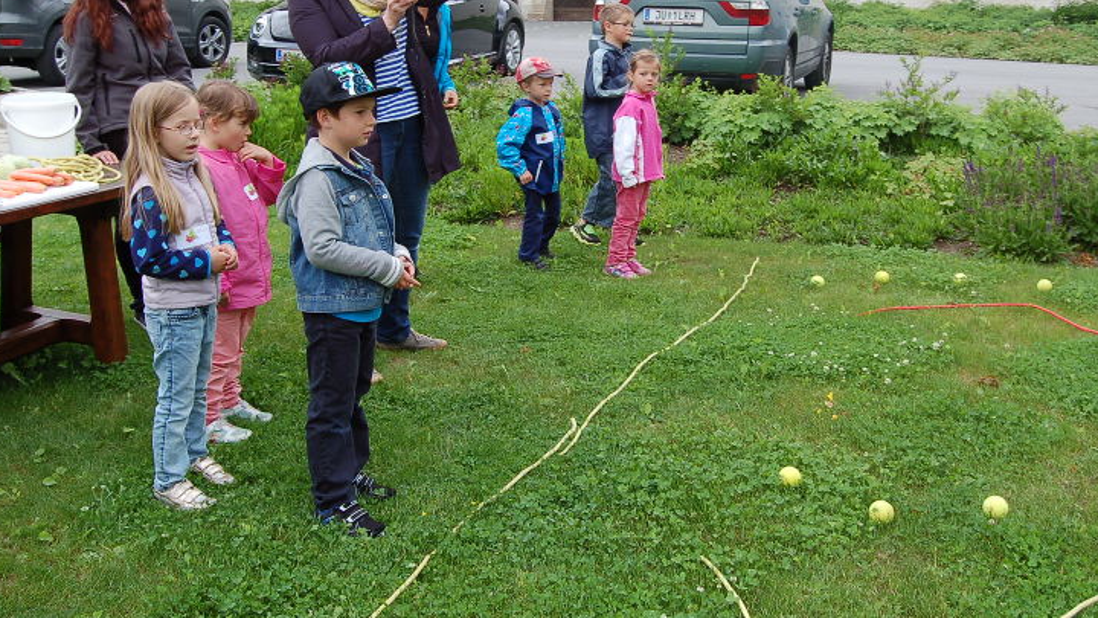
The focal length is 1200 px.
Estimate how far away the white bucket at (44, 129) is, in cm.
533.2
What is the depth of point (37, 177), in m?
4.69
